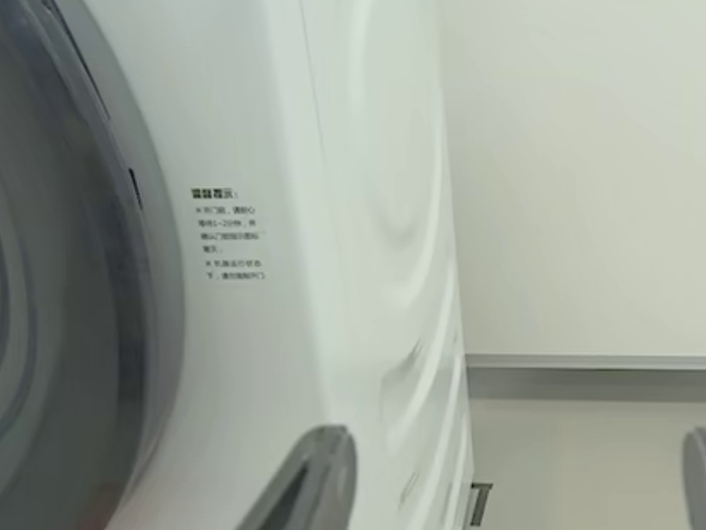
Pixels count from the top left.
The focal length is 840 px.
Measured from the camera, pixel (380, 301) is 54.4 cm away.
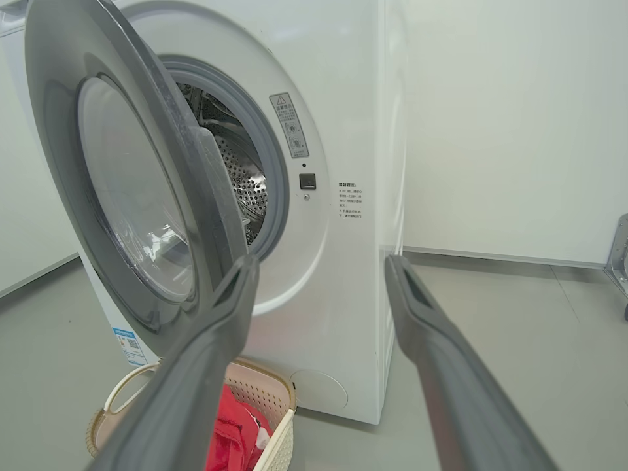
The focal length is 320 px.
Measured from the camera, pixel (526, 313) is 83.0 cm away.
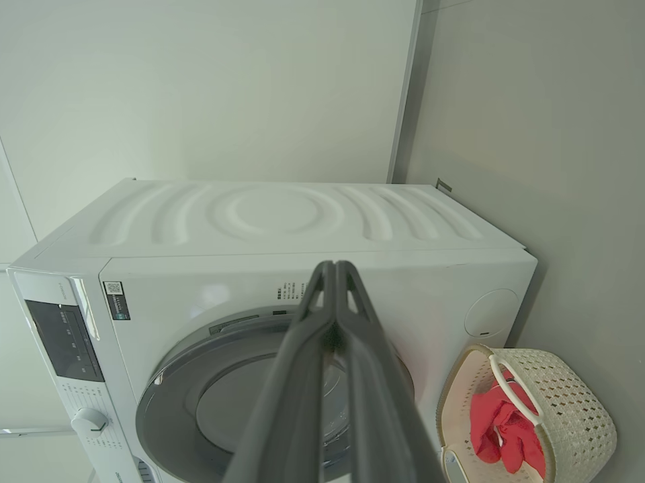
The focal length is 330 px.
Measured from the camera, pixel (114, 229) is 56.0 cm away.
